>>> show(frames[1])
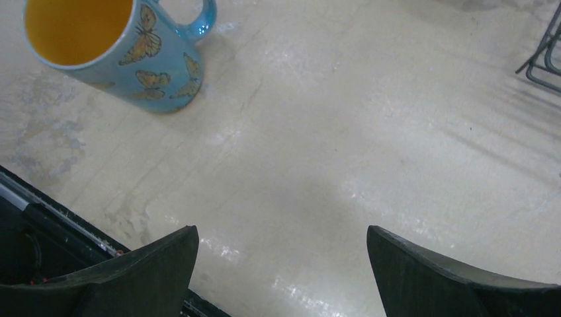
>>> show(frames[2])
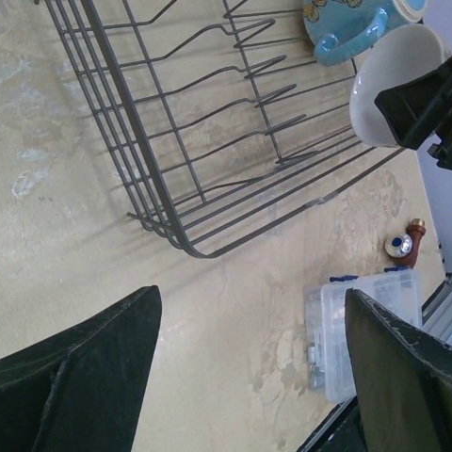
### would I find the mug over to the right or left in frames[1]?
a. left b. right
a. left

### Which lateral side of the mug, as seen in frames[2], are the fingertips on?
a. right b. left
b. left

